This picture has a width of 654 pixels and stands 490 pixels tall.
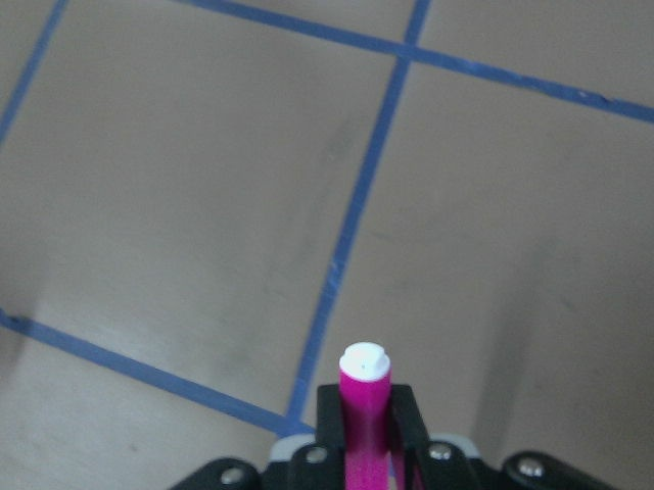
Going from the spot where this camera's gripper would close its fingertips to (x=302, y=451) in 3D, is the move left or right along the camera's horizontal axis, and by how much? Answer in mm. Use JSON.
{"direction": "left", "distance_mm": 18}

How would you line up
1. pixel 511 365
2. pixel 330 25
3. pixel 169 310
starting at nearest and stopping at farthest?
1. pixel 511 365
2. pixel 169 310
3. pixel 330 25

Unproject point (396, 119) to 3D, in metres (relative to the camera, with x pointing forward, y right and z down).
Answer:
(0.298, 0.042, -0.078)

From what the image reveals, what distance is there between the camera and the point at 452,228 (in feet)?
0.924

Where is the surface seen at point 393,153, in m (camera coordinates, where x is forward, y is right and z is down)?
(0.294, 0.040, -0.057)

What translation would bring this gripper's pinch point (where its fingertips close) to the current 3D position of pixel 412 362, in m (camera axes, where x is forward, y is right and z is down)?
(0.109, 0.035, 0.009)

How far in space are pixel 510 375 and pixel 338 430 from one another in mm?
174

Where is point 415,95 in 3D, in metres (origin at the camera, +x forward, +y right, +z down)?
(0.300, 0.054, -0.095)

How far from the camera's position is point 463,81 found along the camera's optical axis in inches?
11.78

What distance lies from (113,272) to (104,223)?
0.033 meters

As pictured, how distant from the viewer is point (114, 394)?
279 millimetres

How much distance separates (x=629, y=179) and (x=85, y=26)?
14.52 inches

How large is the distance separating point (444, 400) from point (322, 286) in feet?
0.307

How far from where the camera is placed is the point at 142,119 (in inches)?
12.30

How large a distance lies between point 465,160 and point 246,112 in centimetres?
14.1

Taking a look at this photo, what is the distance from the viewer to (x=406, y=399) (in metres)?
0.137

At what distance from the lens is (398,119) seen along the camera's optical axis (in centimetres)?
29.8

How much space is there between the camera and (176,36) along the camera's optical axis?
0.322 m

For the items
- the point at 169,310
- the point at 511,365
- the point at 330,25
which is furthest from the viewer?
the point at 330,25

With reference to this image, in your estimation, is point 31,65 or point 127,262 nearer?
point 127,262

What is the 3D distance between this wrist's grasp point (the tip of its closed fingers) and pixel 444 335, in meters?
0.123

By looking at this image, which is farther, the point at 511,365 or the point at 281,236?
the point at 281,236

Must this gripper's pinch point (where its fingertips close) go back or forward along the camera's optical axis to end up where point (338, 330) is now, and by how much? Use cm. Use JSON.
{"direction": "forward", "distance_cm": 11.6}

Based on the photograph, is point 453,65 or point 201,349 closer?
point 201,349

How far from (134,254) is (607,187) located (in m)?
0.288

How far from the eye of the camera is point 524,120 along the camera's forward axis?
0.291 metres

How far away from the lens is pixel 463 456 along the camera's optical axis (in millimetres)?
108
